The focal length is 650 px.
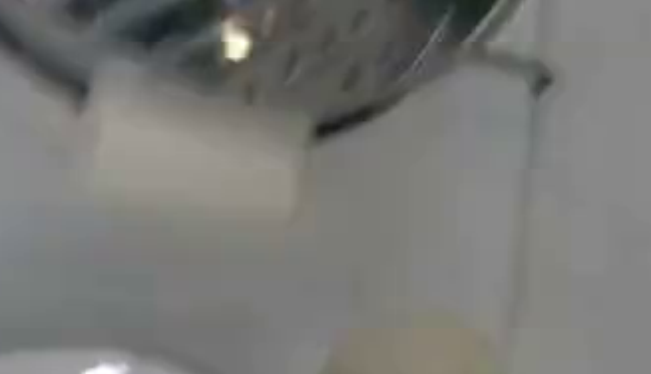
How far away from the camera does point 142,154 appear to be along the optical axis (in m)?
0.25

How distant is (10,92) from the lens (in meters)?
0.42

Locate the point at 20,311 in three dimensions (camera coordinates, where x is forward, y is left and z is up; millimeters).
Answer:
(397, 181, -75)

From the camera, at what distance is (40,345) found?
396 mm

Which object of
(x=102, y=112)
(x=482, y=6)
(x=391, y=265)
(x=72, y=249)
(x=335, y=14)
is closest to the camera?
(x=102, y=112)

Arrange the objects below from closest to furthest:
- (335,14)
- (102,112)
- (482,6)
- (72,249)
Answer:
(102,112), (482,6), (335,14), (72,249)

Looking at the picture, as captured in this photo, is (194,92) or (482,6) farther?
(482,6)

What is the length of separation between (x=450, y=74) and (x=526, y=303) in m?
0.20

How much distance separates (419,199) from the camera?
0.51 metres

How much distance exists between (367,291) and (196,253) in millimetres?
128

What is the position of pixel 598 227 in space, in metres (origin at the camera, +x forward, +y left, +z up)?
(0.518, -0.226, -0.033)

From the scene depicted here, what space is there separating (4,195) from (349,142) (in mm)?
232

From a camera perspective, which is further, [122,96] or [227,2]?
[227,2]

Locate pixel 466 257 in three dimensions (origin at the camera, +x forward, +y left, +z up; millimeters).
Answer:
(518, -115, -57)

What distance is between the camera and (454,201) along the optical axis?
52.4cm

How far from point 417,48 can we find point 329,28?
0.05 metres

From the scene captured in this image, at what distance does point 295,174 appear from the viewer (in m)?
0.27

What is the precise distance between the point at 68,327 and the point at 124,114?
213 millimetres

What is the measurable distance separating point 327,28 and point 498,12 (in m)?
0.09

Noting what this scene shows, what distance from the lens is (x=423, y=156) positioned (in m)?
0.52

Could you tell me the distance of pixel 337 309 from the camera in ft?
1.54

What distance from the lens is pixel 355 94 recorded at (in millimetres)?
333

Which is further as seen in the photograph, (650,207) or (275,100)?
(650,207)
